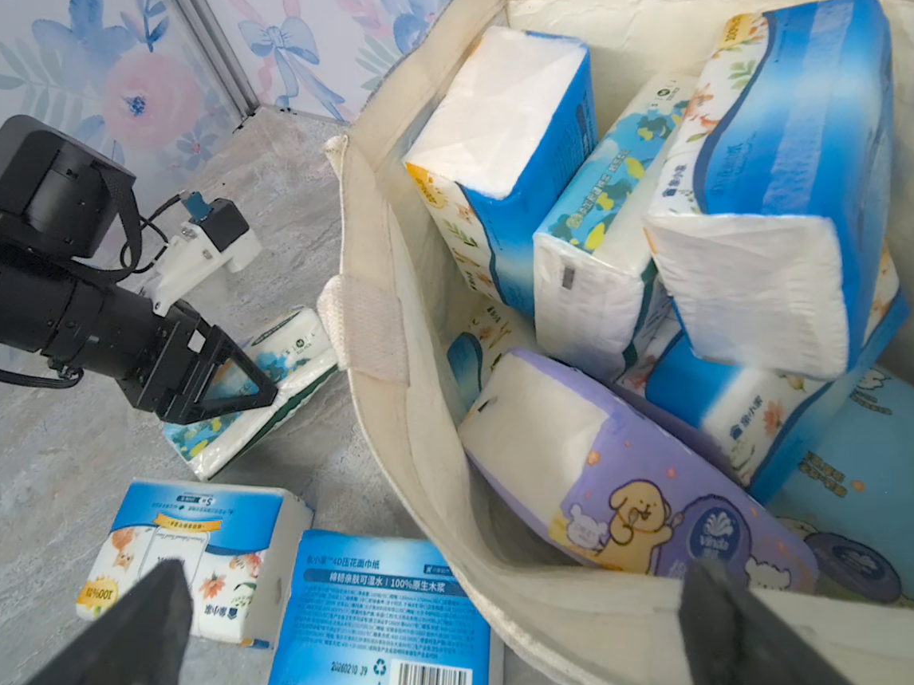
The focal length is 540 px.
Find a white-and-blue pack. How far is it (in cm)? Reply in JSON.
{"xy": [388, 655], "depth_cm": 31.4}
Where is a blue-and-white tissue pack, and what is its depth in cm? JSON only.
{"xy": [765, 219], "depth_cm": 18.8}
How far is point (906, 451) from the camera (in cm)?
27.1
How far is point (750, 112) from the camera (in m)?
0.223
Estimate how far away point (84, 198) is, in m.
0.318
